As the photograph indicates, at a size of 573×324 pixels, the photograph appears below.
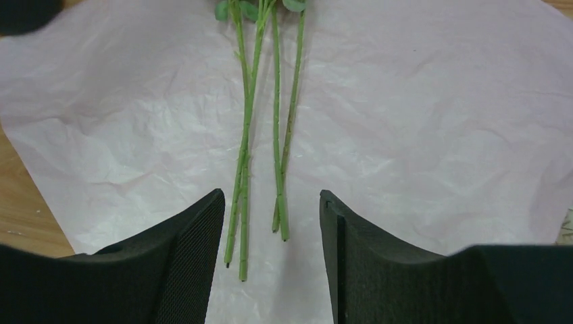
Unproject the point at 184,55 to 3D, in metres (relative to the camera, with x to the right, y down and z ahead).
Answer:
(-0.112, -0.118, 0.326)

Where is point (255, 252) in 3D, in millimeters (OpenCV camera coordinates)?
(-23, 75, 238)

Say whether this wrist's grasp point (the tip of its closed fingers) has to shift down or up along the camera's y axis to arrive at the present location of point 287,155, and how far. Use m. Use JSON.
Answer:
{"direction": "up", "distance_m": 0.024}

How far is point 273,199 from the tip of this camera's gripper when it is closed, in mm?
107

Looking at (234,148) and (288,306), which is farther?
(234,148)

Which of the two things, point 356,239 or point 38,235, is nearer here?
point 356,239

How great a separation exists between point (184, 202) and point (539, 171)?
29.7cm

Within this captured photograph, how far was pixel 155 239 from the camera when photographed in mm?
83

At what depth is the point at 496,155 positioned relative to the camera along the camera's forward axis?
0.802 ft

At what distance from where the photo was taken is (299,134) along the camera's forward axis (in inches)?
11.06

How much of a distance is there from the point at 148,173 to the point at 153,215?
41 mm

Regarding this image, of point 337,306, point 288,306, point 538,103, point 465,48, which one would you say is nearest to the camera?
point 337,306

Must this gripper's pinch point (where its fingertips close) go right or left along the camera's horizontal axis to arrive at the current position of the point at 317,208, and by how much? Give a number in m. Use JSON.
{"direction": "right", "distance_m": 0.035}

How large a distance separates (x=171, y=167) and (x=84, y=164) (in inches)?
3.02

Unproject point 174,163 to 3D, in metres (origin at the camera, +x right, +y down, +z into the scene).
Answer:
(-0.102, 0.003, 0.270)

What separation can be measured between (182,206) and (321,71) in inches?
7.78

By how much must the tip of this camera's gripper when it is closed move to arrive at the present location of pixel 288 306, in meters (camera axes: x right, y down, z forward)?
(0.010, 0.092, 0.071)

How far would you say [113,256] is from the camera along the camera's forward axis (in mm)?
66

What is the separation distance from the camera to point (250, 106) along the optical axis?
293 millimetres

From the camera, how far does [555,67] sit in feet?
0.962

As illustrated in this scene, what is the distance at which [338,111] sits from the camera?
0.949ft

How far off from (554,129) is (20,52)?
0.561m

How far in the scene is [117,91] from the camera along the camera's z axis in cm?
30.0

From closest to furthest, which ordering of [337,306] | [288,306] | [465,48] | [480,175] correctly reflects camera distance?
[337,306], [288,306], [480,175], [465,48]

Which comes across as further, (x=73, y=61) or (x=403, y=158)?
(x=73, y=61)

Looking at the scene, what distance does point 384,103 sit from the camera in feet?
0.946

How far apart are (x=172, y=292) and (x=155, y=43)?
33.2 centimetres
